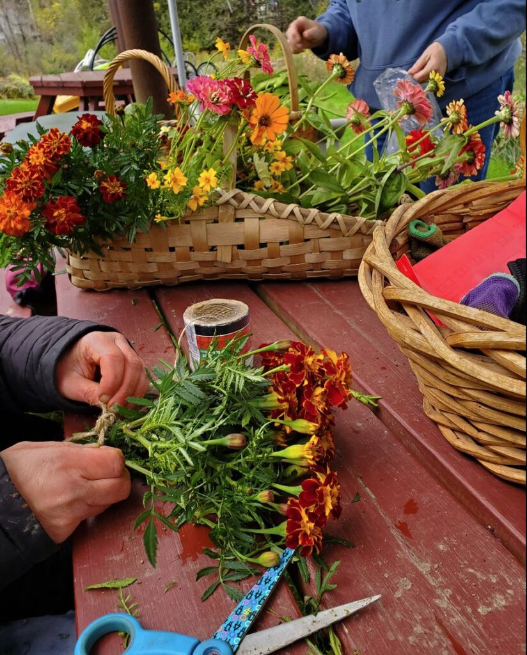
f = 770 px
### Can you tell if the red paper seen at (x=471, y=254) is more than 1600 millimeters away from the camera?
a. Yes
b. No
b. No

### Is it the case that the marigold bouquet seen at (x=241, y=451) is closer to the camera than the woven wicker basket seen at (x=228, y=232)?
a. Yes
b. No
a. Yes

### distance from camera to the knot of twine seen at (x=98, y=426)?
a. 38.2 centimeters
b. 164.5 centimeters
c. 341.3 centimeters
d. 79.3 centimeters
d. 79.3 centimeters

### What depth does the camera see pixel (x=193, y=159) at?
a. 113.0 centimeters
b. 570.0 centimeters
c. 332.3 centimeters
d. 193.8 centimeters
a. 113.0 centimeters

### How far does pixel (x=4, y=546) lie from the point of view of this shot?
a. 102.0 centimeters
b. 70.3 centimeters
b. 70.3 centimeters

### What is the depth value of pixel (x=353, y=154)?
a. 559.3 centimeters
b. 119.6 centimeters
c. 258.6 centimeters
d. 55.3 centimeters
b. 119.6 centimeters

